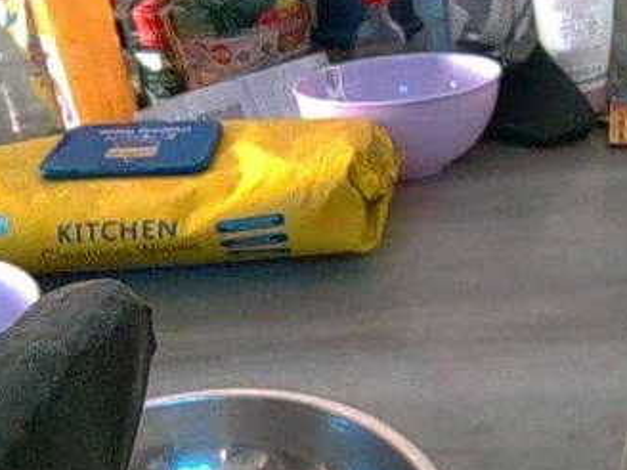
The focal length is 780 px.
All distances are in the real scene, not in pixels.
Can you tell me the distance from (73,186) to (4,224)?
0.131ft

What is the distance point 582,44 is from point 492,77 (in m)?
0.117

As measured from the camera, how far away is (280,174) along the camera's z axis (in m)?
0.389

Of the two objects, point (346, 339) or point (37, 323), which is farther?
point (346, 339)

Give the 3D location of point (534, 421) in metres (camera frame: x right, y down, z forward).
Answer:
(0.081, 0.068, 0.274)

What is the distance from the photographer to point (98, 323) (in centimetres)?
8.5

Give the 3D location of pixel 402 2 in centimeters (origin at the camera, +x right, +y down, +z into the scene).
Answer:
(7.1, -18.3, 62.3)

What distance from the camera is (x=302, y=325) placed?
36.4 centimetres

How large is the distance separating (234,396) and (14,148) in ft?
0.878

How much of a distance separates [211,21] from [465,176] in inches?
8.41

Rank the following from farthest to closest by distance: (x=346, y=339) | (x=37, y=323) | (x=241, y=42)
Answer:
(x=241, y=42), (x=346, y=339), (x=37, y=323)

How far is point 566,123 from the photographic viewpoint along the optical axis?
54.7 centimetres

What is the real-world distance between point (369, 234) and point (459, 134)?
0.477 ft

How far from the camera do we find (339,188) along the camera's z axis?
1.243ft

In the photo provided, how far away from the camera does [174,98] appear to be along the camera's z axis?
0.578 m

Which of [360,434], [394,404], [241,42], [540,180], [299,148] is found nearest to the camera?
[360,434]

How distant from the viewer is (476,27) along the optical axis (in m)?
0.609

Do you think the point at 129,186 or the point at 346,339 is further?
the point at 129,186

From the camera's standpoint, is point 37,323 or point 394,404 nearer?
point 37,323

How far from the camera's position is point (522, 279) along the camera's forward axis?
0.377 metres

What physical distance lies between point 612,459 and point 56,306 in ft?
0.715

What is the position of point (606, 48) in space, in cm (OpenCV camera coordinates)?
(22.1, -14.0, 58.1)

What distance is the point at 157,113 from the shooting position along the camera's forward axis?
0.576 m
